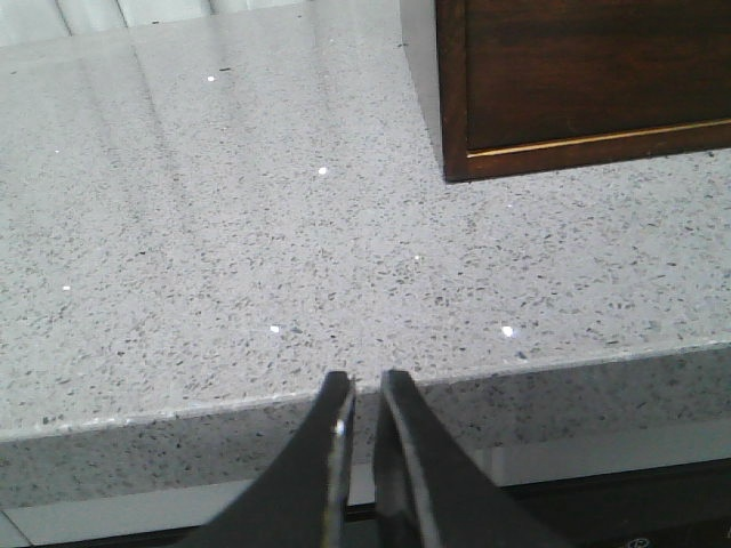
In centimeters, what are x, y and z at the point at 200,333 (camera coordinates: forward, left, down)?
(21.4, 6.3, 3.1)

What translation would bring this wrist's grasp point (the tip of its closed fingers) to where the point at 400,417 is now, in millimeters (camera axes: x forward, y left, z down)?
(-25, -6, -6)

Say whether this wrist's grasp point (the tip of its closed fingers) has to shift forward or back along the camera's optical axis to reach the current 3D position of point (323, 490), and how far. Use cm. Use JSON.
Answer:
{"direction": "back", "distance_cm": 4.5}

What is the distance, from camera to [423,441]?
0.278ft

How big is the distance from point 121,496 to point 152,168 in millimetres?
205

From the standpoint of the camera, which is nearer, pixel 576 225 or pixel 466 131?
pixel 576 225

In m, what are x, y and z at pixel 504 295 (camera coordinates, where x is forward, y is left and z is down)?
(0.208, -0.051, 0.016)

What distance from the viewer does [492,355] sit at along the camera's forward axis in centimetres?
18.5

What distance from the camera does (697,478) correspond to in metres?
0.214

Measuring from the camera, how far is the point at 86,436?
185mm

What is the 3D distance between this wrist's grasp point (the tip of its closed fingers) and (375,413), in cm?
7.7

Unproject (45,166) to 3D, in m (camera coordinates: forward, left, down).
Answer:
(0.373, 0.211, -0.056)

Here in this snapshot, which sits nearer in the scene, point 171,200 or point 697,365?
point 697,365

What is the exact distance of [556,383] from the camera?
18.4cm

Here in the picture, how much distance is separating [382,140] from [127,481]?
0.720 ft

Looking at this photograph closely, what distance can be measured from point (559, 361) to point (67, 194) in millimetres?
288

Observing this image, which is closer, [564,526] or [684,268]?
[684,268]

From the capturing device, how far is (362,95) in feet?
1.316

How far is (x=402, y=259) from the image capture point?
0.234 m

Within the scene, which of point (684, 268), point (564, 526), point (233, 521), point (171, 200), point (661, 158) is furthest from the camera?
point (171, 200)

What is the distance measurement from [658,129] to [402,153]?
0.413 feet

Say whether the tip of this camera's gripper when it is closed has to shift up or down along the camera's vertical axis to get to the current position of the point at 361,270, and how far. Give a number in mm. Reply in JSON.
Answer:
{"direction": "up", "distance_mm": 25}

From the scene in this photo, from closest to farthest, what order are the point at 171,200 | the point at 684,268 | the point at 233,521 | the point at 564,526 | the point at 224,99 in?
the point at 233,521 → the point at 684,268 → the point at 564,526 → the point at 171,200 → the point at 224,99

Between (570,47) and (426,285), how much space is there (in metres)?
0.120

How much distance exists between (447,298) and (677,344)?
0.076 metres

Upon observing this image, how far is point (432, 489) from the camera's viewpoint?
0.239ft

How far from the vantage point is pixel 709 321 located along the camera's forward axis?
18.4 cm
